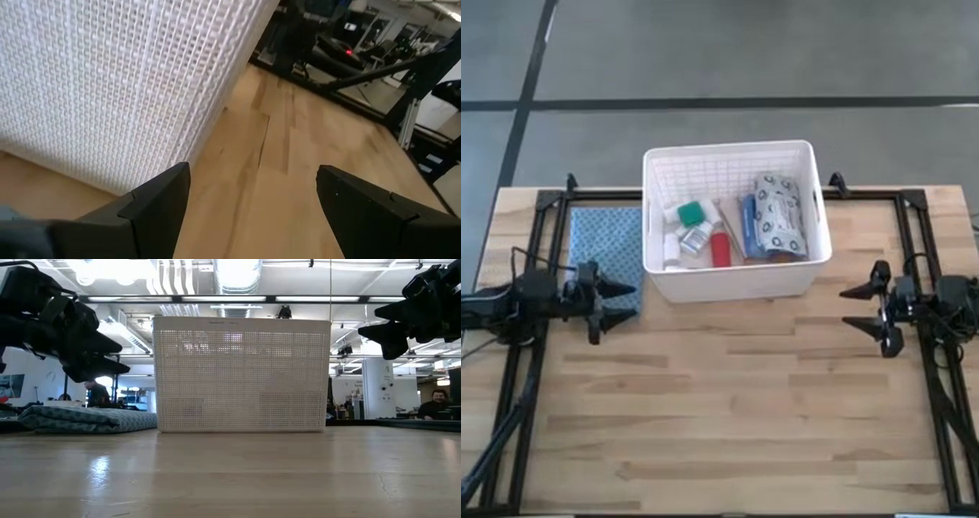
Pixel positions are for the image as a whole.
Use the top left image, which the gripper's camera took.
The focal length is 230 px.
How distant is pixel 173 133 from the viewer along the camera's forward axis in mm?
161

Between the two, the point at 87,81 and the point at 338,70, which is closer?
the point at 87,81

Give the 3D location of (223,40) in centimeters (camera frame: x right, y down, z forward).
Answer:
(-0.5, -4.8, 12.1)

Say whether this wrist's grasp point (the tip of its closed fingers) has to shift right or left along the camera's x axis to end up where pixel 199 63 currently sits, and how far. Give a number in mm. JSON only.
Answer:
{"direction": "left", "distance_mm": 29}

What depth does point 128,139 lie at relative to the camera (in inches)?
6.63

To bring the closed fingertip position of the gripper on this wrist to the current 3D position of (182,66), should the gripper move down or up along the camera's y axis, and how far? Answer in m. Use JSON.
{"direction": "up", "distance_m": 0.056}

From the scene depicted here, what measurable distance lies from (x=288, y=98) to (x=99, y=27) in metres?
0.457

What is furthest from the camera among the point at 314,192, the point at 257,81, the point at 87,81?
the point at 257,81

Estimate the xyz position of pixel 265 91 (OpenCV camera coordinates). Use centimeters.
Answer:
(7.4, -8.8, 51.4)

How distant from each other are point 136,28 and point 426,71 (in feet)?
2.396

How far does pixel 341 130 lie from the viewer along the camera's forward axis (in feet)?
1.635

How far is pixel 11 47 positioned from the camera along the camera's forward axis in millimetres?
141

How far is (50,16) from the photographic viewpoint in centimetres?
12.5

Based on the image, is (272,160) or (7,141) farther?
(272,160)

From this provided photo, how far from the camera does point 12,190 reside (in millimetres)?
176

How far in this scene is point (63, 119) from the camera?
6.53 inches

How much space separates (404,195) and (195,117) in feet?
1.301

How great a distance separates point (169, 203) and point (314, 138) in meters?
0.380

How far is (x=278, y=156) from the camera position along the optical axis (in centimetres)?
32.6

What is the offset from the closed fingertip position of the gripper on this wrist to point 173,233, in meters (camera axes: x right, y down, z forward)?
(-0.031, 0.018, -0.026)

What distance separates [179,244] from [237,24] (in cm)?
16.4

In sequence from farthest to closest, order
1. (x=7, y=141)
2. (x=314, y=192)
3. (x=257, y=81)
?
(x=257, y=81) → (x=314, y=192) → (x=7, y=141)

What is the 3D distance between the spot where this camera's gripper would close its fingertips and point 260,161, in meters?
0.193

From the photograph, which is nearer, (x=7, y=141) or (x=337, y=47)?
(x=7, y=141)

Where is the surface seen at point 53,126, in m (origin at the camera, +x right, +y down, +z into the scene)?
(-0.133, -0.004, 0.171)

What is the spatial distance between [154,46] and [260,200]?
0.184 metres

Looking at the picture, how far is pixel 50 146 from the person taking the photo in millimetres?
183
